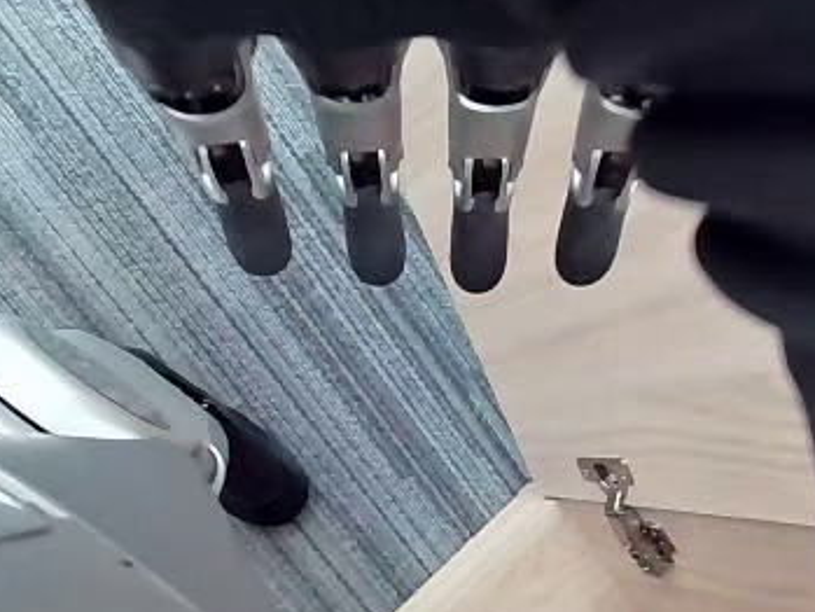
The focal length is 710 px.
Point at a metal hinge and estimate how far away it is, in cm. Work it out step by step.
Pixel: (643, 536)
Opposite edges: (598, 459), (666, 573)
Size in the image = √((666 − 598)² + (573 − 459)²) = 133 px
True size ≈ 10.3 cm
Depth = focal length × true size ÷ size in the image = 710 × 10.3 ÷ 133 = 55.0 cm
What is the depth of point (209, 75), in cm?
11.1
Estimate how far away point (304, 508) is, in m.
0.60
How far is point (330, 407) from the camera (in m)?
0.61
